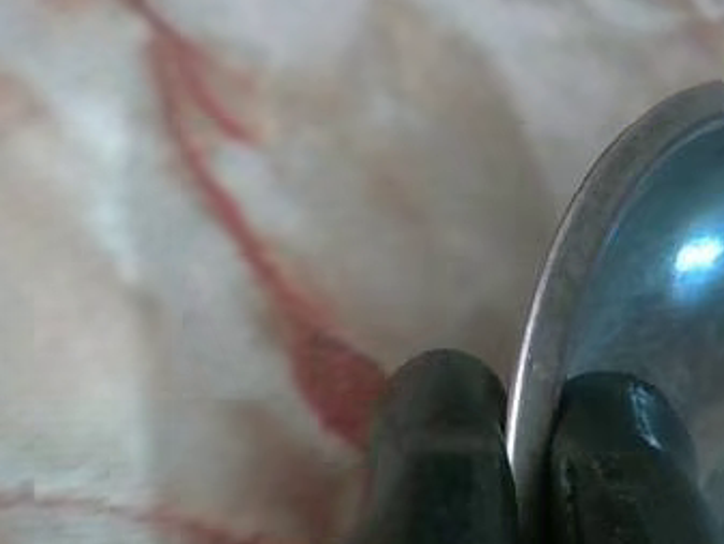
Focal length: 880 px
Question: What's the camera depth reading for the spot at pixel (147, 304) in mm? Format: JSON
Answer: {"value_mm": 126}

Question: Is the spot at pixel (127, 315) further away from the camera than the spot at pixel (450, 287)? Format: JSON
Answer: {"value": false}

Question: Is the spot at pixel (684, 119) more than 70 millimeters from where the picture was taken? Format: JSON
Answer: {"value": true}

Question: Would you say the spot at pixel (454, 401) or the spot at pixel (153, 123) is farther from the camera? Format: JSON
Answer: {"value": "spot at pixel (153, 123)"}

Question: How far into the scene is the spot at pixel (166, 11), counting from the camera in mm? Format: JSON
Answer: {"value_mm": 155}

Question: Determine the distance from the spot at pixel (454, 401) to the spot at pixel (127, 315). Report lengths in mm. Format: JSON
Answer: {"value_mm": 53}

